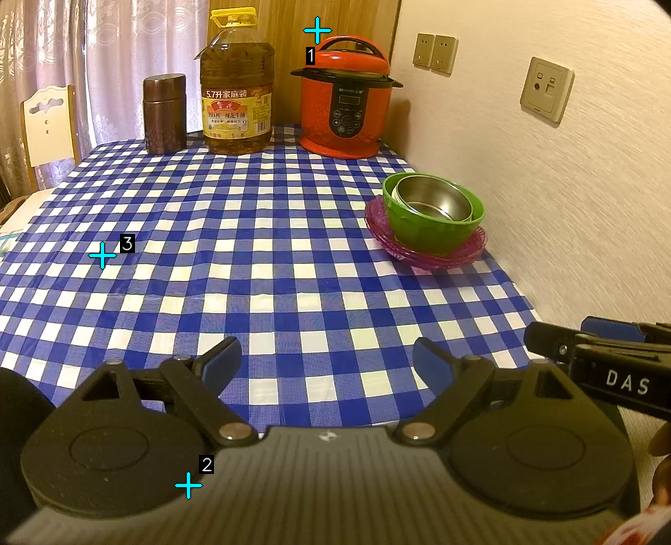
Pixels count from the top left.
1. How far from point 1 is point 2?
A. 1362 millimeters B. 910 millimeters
B
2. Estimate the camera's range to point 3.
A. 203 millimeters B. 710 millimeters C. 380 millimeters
C
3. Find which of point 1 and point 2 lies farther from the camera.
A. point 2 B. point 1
B
